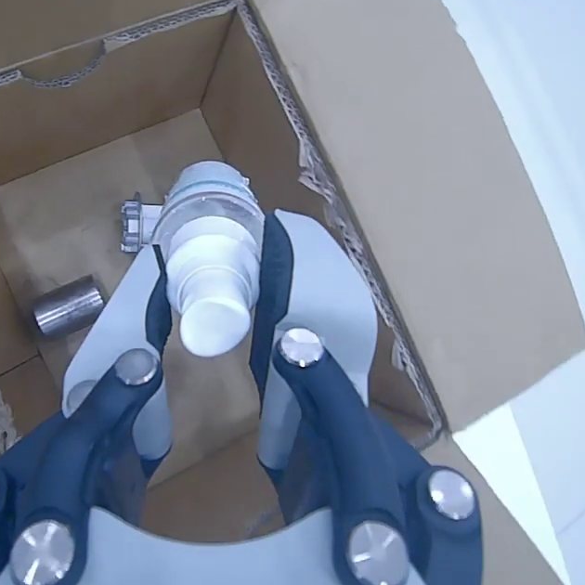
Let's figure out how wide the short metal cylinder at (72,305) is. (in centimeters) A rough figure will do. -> About 3 cm across.
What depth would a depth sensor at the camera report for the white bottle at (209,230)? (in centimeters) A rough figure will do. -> About 12 cm.
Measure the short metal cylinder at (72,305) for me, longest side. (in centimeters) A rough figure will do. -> That's around 5 cm.
